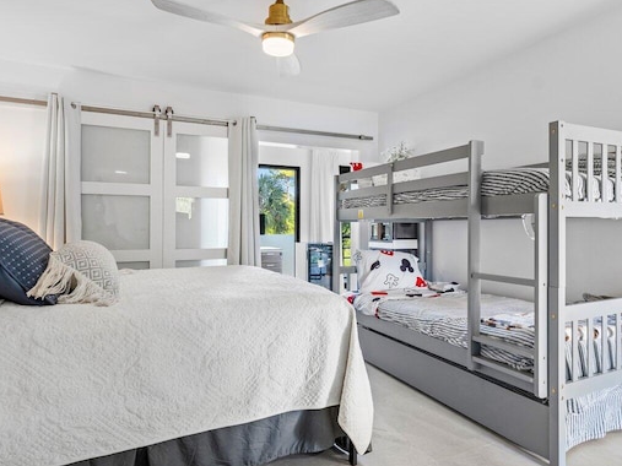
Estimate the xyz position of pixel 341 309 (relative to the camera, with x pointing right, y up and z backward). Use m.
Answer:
(0.13, -0.34, -1.79)

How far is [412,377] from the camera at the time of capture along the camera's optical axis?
2.75m

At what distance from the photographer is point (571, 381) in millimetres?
1904

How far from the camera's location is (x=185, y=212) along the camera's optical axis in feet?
13.2

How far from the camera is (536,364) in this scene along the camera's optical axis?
187 centimetres

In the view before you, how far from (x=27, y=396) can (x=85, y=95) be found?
3.10m

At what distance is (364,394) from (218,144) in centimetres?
309

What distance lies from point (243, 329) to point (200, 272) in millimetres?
1074

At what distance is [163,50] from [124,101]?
2.69 ft

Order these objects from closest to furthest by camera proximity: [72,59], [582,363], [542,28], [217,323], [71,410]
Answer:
1. [71,410]
2. [217,323]
3. [582,363]
4. [542,28]
5. [72,59]

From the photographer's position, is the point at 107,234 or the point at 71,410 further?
the point at 107,234

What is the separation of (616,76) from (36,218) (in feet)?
14.5

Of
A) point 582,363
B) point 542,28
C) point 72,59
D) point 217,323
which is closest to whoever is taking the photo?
point 217,323

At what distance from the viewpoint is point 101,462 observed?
140 cm

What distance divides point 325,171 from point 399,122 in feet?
3.21

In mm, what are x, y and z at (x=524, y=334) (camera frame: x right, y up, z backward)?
(1080, -513, -2060)

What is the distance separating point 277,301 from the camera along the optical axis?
1717 mm

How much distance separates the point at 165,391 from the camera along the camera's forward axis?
57.5 inches

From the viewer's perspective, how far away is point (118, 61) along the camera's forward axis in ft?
11.1

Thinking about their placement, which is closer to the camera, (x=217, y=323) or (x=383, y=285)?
(x=217, y=323)

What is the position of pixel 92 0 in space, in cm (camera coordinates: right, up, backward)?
(-133, 141, -248)

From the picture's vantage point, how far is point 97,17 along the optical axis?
269cm

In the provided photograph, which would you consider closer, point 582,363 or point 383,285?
point 582,363
